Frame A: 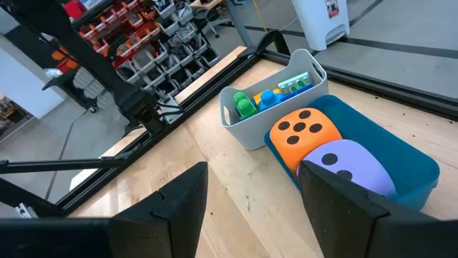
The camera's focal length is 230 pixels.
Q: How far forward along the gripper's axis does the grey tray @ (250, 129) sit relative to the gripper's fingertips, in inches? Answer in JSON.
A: {"value_in": 11.1}
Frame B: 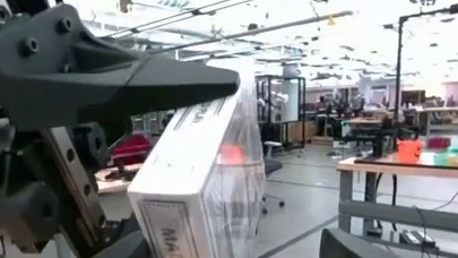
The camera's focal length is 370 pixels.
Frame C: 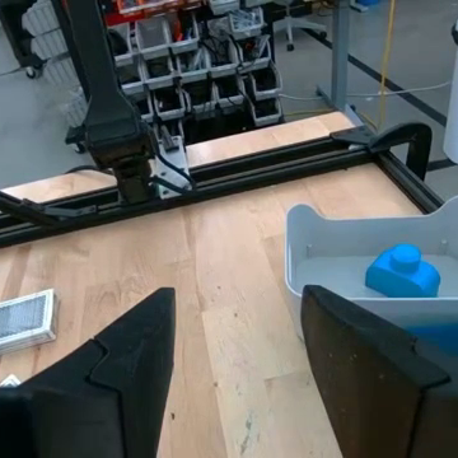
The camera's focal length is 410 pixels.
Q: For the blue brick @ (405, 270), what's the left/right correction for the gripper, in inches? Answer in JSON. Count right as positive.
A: {"right_in": 7.7}
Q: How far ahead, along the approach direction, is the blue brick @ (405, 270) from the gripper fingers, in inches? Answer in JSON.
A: {"value_in": 10.5}
